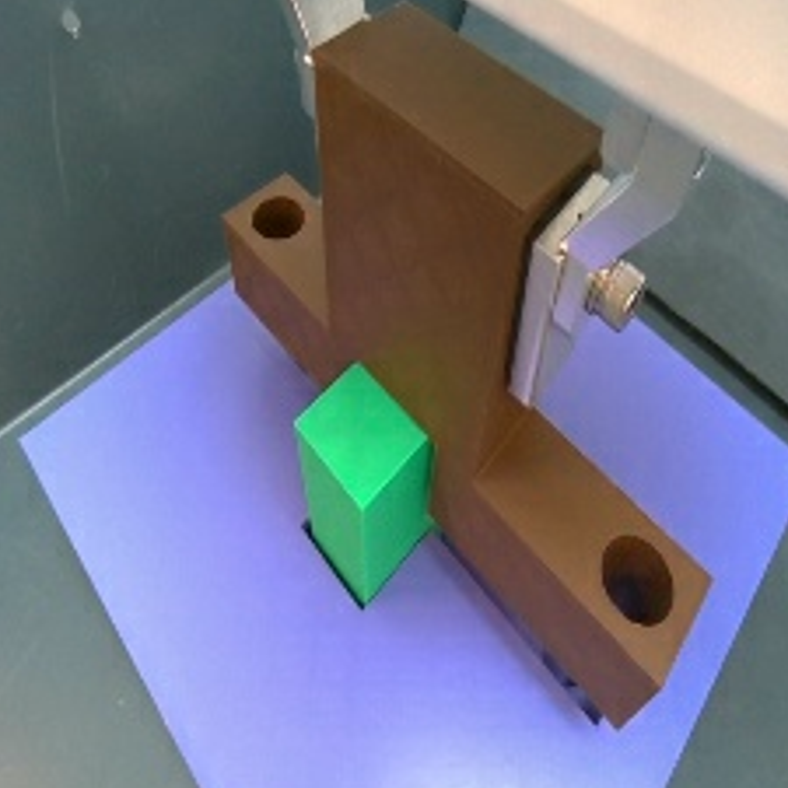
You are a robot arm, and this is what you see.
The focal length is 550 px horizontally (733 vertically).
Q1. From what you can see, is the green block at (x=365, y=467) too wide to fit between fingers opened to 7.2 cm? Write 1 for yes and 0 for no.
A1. 0

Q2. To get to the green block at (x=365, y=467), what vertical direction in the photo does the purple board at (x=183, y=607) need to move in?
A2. up

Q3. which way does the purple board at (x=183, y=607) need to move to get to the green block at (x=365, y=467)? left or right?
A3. right

